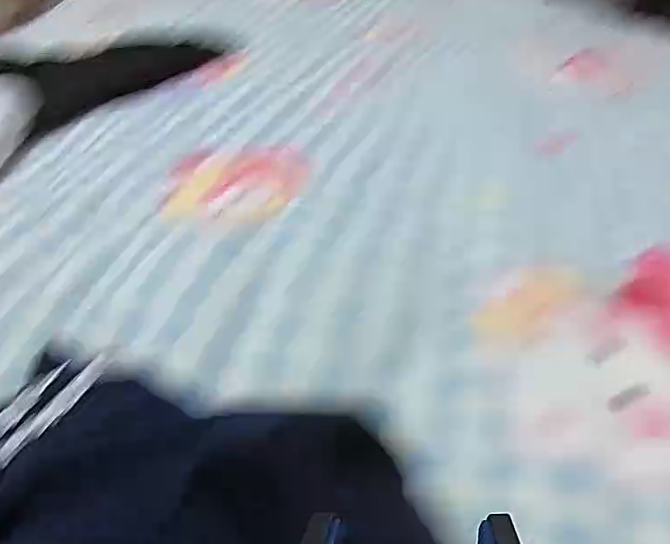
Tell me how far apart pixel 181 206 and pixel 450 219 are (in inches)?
6.94

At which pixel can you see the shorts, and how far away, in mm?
(123, 512), 160 mm

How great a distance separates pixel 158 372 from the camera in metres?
0.24

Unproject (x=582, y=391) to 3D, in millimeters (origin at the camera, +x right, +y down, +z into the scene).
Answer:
(116, 53, 232)

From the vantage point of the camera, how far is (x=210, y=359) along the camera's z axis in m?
0.24

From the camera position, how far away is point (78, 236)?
12.82 inches

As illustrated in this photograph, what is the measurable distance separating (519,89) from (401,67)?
0.465 feet

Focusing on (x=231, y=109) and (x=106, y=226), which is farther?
(x=231, y=109)

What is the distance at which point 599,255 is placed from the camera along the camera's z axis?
1.064 feet

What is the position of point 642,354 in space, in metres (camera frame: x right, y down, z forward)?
(0.162, 0.038, 0.253)

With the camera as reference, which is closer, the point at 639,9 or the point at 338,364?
the point at 338,364

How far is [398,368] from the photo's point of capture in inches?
9.48

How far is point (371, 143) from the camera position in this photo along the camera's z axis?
438mm

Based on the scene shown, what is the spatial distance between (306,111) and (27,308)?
1.024 ft

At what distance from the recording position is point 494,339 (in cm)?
25.9

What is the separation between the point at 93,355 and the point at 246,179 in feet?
0.60

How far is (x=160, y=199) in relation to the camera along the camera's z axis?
1.188 feet

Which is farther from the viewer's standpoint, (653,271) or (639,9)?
(639,9)
